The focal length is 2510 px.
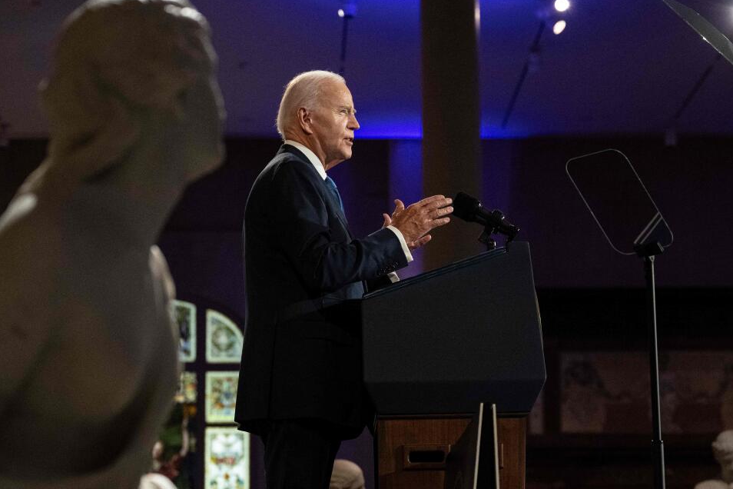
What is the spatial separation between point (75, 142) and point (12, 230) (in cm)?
22

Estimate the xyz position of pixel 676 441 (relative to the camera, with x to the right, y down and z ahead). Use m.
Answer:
(2.87, 1.83, 23.23)

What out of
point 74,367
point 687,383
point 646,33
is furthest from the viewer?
point 687,383

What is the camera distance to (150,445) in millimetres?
2427

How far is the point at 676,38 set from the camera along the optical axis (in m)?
18.8

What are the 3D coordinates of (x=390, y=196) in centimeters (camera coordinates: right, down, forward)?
(24, -47, 2475)

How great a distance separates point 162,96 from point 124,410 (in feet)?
1.02

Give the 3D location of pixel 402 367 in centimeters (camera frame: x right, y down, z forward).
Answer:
(8, 25, 516)

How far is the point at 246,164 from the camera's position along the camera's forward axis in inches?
973

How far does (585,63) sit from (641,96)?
1.92m

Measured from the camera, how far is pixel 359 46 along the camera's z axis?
19.2 metres

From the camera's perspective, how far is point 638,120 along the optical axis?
76.6 ft

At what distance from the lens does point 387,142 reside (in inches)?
984

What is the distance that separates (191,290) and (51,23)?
6747mm

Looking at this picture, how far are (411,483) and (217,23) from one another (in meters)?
13.0

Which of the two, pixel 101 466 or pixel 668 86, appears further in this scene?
pixel 668 86

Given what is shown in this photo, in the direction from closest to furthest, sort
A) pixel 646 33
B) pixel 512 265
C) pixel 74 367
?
pixel 74 367 < pixel 512 265 < pixel 646 33

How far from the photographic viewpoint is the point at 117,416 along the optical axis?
93.6 inches

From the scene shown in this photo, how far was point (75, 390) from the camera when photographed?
7.54 feet

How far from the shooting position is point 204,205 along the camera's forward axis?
24541 mm

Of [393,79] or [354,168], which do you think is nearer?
[393,79]

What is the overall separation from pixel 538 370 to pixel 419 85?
16373 mm

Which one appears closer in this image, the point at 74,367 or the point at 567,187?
the point at 74,367
